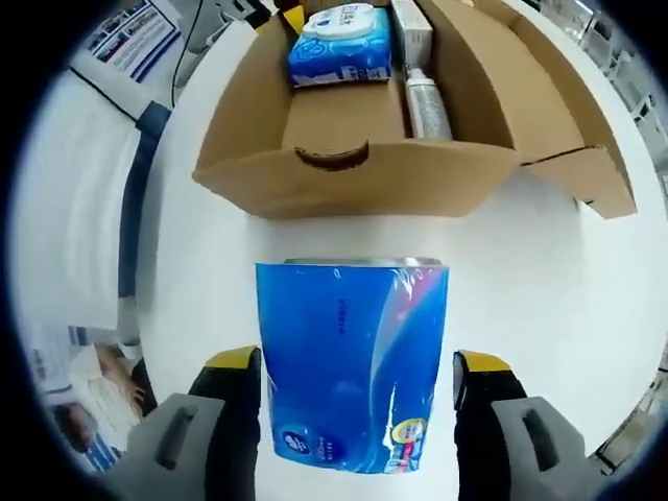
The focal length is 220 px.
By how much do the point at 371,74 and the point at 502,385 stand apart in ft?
0.812

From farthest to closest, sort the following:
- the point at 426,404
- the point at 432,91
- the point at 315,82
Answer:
the point at 315,82 → the point at 432,91 → the point at 426,404

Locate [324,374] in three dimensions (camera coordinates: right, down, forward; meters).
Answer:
(-0.012, 0.055, 0.091)

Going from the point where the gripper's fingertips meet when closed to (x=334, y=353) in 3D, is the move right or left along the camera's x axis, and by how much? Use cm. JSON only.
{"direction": "left", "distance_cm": 1.8}

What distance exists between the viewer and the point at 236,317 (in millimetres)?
173

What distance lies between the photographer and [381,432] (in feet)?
0.274

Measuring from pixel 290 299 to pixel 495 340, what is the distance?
6.14 inches

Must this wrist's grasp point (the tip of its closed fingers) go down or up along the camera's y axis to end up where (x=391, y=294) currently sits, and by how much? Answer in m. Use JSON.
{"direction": "up", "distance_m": 0.038}

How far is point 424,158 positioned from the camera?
7.7 centimetres

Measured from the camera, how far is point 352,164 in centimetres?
8.8

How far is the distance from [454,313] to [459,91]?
15.7 centimetres

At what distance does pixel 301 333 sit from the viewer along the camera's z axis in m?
0.095

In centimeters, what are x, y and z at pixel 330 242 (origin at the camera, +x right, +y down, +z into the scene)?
(-1.5, -0.9, 16.6)

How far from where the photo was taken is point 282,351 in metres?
0.096

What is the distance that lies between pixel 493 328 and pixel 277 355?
6.08 inches

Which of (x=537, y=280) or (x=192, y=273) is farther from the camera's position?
(x=192, y=273)

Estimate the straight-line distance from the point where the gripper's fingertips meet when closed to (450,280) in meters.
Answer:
0.075

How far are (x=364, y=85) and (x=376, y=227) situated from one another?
0.152m

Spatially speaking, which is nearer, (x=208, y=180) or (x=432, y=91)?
(x=208, y=180)

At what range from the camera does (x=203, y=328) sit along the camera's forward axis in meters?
0.179

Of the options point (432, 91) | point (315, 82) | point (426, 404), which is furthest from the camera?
point (315, 82)

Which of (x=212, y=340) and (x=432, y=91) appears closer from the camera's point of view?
(x=432, y=91)

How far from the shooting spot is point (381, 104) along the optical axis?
0.169 metres

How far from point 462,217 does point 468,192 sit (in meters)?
0.053

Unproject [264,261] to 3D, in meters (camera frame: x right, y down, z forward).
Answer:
(-0.071, 0.006, 0.174)

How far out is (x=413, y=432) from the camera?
82 mm

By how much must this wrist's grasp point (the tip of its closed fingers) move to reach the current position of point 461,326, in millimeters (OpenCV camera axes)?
(73, -2, 16)
